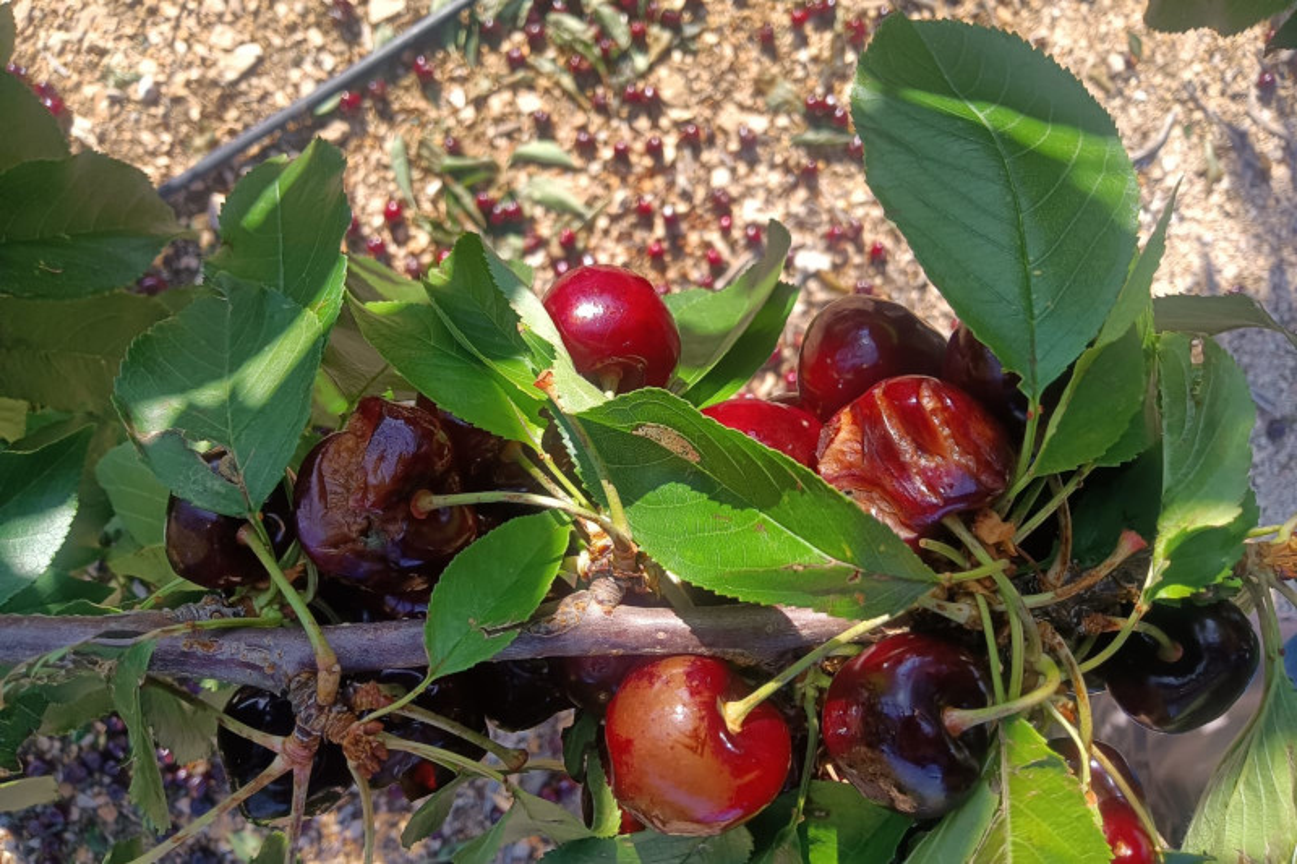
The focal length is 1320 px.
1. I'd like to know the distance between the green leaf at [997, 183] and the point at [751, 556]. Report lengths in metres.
~0.060 m.
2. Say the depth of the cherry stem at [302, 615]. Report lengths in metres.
~0.187 m.
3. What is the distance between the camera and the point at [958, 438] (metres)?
~0.179 m.
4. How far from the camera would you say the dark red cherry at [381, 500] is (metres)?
~0.184 m.
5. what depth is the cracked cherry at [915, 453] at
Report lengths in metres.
~0.177 m.
